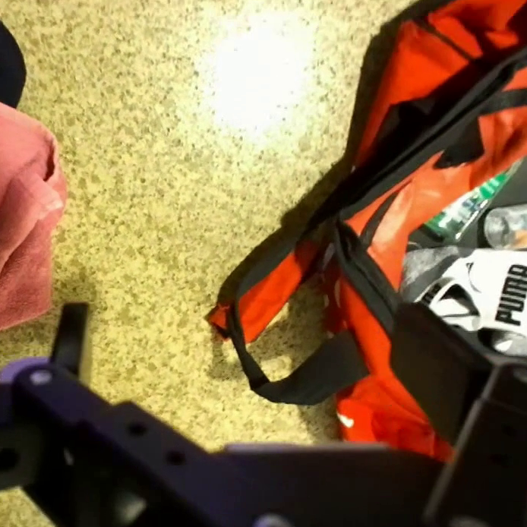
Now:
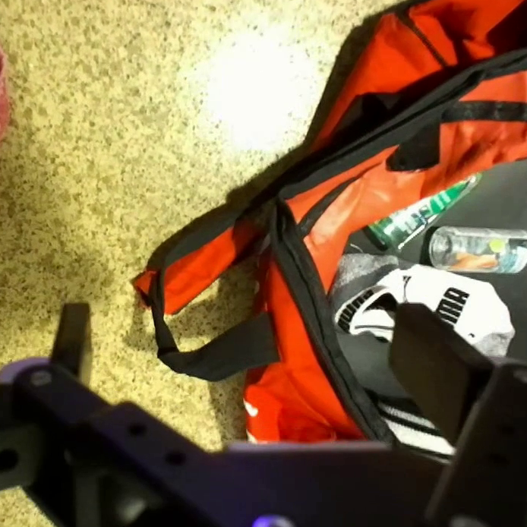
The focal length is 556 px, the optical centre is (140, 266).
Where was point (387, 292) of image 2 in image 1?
[454, 283]
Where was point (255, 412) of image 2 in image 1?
[351, 423]
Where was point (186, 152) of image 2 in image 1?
[235, 187]
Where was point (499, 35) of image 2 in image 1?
[521, 23]
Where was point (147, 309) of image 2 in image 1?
[225, 341]
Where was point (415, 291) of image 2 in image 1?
[479, 276]
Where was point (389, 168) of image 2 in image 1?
[435, 167]
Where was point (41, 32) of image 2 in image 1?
[81, 106]
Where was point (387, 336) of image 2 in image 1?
[461, 322]
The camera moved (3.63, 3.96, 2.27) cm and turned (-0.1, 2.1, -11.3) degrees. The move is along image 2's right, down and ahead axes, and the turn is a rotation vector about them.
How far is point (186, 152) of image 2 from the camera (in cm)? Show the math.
Match in image 1: (235, 187)
Lens distortion: small
Corrected for the turn = (235, 187) rotated by (0.1, -2.1, 11.3) degrees = (228, 205)
Disparity in y = 205 - 152 = 53 px
Pixels from centre = 205 - 266 = -61 px
Depth = (focal length * move down - pixels from centre * move ahead) / disparity = (556 * 3.96 - (-61) * 2.27) / 53 = (2201.76 - (-138.47)) / 53 = 2340.23 / 53 = 44.2 cm
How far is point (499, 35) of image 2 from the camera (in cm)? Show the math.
Match in image 1: (521, 23)
Lens distortion: small
Corrected for the turn = (521, 23) rotated by (0.1, -2.1, 11.3) degrees = (531, 103)
Disparity in y = 103 - 35 = 68 px
Pixels from centre = 103 - 266 = -163 px
Depth = (focal length * move down - pixels from centre * move ahead) / disparity = (556 * 3.96 - (-163) * 2.27) / 68 = (2201.76 - (-370.01)) / 68 = 2571.77 / 68 = 37.8 cm
